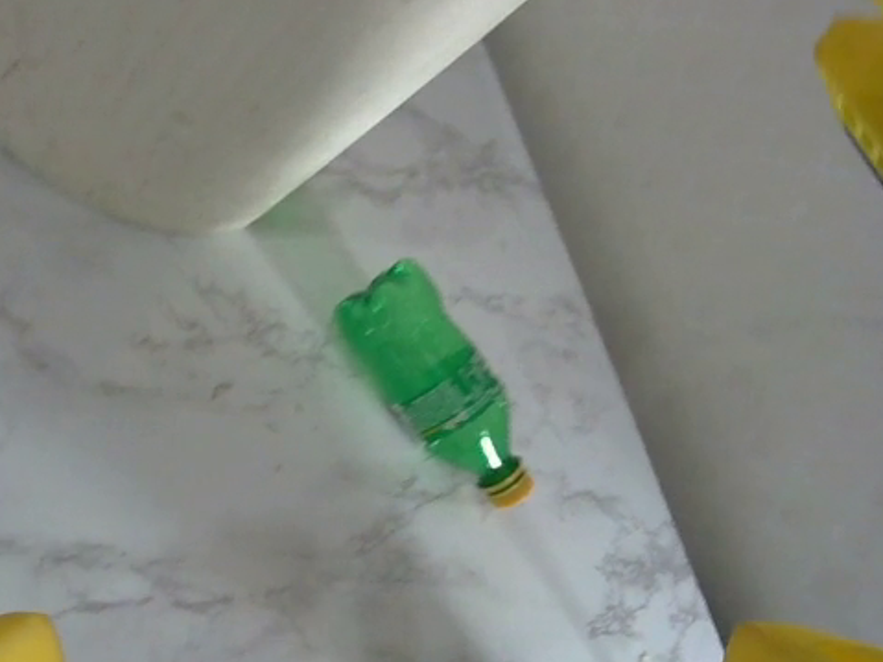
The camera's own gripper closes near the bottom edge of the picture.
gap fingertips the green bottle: 32.0 cm
